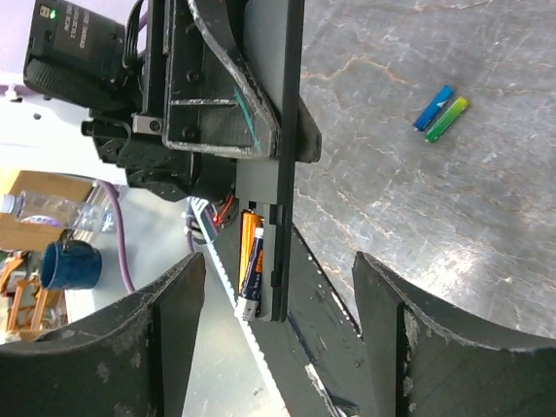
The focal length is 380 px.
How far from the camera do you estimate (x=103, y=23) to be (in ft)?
0.83

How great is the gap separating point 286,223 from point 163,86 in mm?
113

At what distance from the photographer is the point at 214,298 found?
490 mm

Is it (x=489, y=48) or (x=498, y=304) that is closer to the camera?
(x=498, y=304)

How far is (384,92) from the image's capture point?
0.37 meters

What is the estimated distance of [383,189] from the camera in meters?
0.35

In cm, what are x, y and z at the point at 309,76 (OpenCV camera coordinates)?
(3.7, -15.7, 45.1)

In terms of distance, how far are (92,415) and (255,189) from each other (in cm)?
12.2

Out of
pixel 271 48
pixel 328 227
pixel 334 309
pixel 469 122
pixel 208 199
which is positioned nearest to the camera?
pixel 271 48

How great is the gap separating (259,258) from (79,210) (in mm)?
692

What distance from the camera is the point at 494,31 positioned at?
310 mm

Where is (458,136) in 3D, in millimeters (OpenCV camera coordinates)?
(150, -60, 314)

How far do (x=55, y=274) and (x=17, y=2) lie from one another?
0.43m

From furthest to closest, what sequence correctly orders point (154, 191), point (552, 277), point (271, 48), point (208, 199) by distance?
point (208, 199) → point (154, 191) → point (552, 277) → point (271, 48)

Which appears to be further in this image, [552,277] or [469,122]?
[469,122]

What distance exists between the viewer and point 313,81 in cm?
44.6

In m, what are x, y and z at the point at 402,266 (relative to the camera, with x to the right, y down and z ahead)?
(0.108, 0.050, 0.326)

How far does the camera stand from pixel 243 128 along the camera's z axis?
0.552ft

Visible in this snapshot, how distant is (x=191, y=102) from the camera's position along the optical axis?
192 millimetres

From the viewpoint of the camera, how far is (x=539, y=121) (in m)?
0.27

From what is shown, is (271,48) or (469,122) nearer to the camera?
(271,48)

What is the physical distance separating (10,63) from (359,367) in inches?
24.90

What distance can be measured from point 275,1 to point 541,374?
0.529 ft
